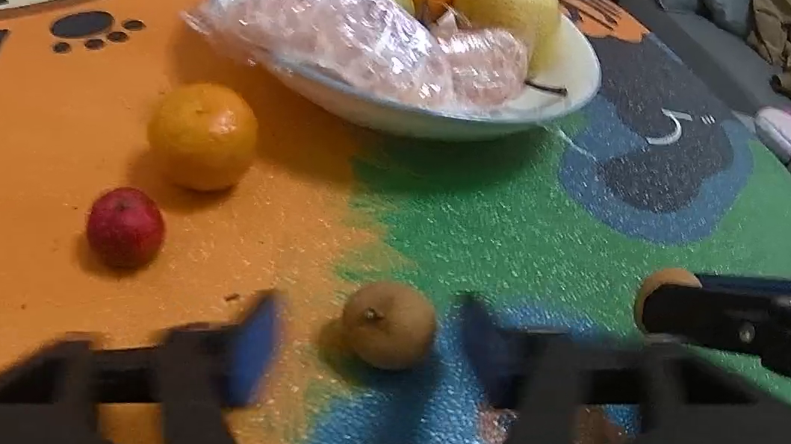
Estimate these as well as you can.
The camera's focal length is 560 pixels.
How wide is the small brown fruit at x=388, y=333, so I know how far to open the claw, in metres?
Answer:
Something like 0.028 m.
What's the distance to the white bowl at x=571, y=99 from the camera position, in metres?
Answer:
Close to 0.250 m.
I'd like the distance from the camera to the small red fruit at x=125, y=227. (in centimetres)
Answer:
Roughly 15.9 cm from the viewpoint.
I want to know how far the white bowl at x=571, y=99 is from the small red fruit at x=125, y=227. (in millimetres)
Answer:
Around 200 mm, point to point.
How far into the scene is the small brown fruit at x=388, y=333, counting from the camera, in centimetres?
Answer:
Roughly 15.1 cm.
